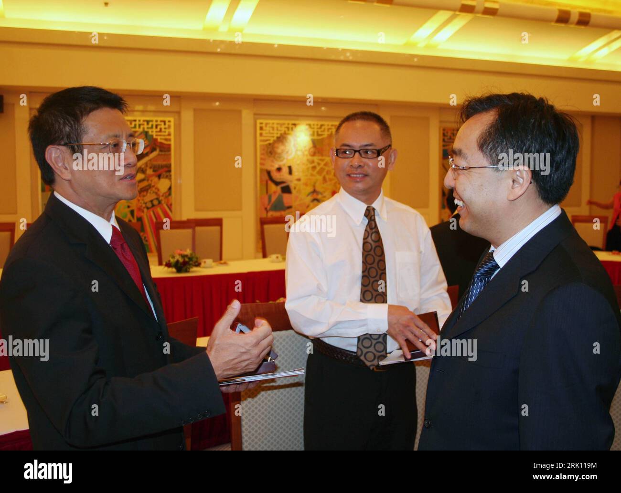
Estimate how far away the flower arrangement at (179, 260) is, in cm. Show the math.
Endpoints: (164, 263), (200, 262)
Real span ≈ 33.5 cm
Span in pixels = √((200 - 164)² + (263 - 262)²) = 36 px
Focal length ≈ 530 px
Depth = focal length · real span / span in pixels = 530 · 33.5 / 36 = 493.2 cm
